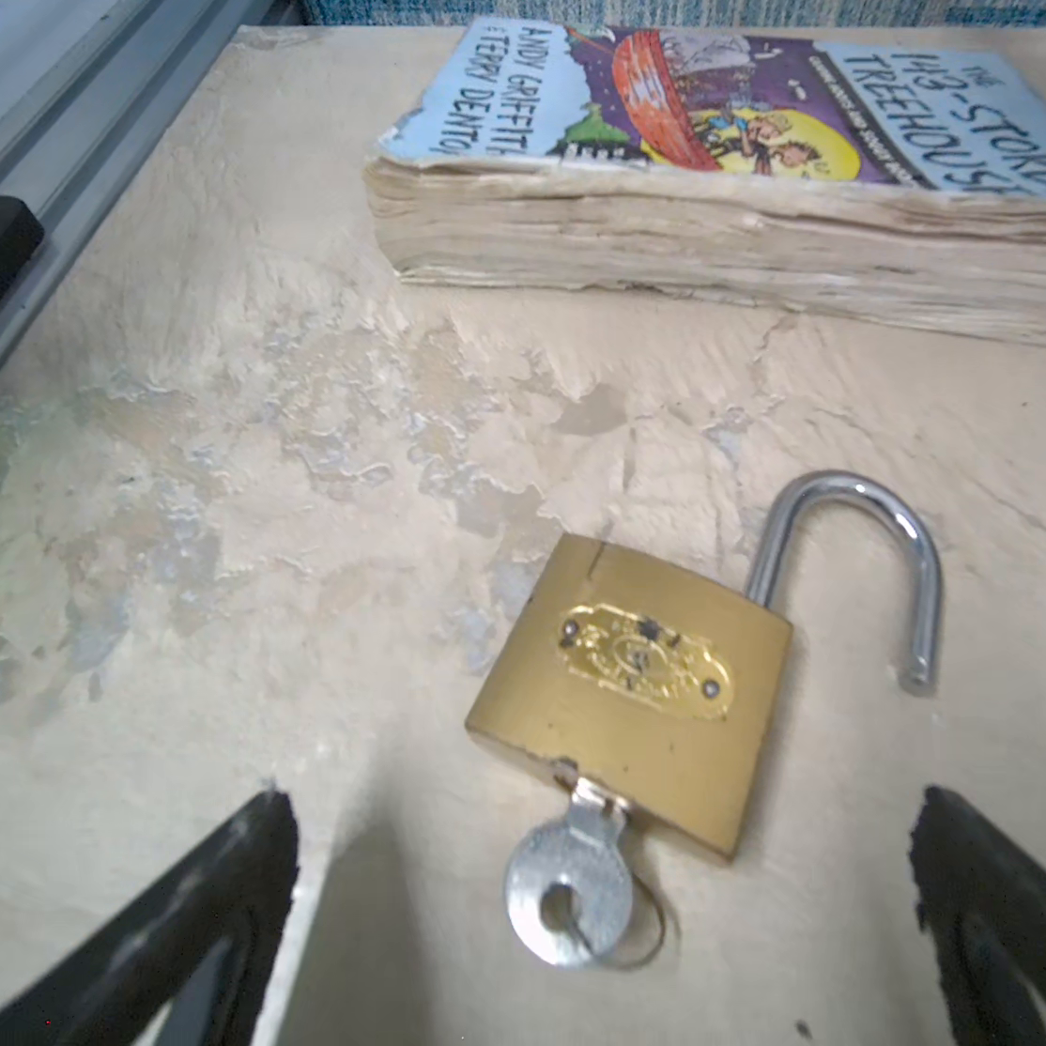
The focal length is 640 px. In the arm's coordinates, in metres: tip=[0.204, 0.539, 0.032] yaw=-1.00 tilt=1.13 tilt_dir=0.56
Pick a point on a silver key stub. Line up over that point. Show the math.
Silver key stub: pixel (569, 884)
Where the gripper would land: (597, 852)
Gap right in the image ≈ -0.005 m
Gap up in the image ≈ -0.004 m
Image right, in the arm's axes = (cos(yaw), sin(yaw)) = (cos(-1.00), sin(-1.00)) = (0.540, -0.841)
Image up, in the arm's axes = (-sin(yaw), cos(yaw)) = (0.841, 0.540)
Move = gap right * image right + gap up * image up = -0.005 * (0.540, -0.841) + (-0.004) * (0.841, 0.540) = (-0.006, 0.002) m
Target = tip + move = (0.204, 0.539) + (-0.006, 0.002) = (0.198, 0.541) m
Length of the move = sqrt((-0.006)^2 + 0.002^2) = 0.006 m
Lined up before moving (within 0.02 m)? 0.006 < 0.02, so yes
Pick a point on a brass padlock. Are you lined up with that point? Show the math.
Brass padlock: pixel (631, 687)
Where the gripper would land: (597, 852)
Gap right in the image ≈ 0.005 m
Gap up in the image ≈ 0.021 m
Image right, in the arm's axes = (cos(yaw), sin(yaw)) = (cos(-1.00), sin(-1.00)) = (0.540, -0.841)
Image up, in the arm's axes = (-sin(yaw), cos(yaw)) = (0.841, 0.540)
Move = gap right * image right + gap up * image up = 0.005 * (0.540, -0.841) + 0.021 * (0.841, 0.540) = (0.020, 0.007) m
Target = tip + move = (0.204, 0.539) + (0.020, 0.007) = (0.224, 0.546) m
Length of the move = sqrt(0.020^2 + 0.007^2) = 0.021 m
Lined up (within 0.02 m)? 0.021 >= 0.02, so no
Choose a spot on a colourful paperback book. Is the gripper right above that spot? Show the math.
Colourful paperback book: pixel (706, 100)
Where the gripper would land: (597, 852)
Gap right in the image ≈ 0.033 m
Gap up in the image ≈ 0.192 m
Image right, in the arm's axes = (cos(yaw), sin(yaw)) = (cos(-1.00), sin(-1.00)) = (0.540, -0.841)
Image up, in the arm's axes = (-sin(yaw), cos(yaw)) = (0.841, 0.540)
Move = gap right * image right + gap up * image up = 0.033 * (0.540, -0.841) + 0.192 * (0.841, 0.540) = (0.179, 0.076) m
Target = tip + move = (0.204, 0.539) + (0.179, 0.076) = (0.383, 0.615) m
Length of the move = sqrt(0.179^2 + 0.076^2) = 0.194 m
Lined up (within 0.02 m)? 0.194 >= 0.02, so no
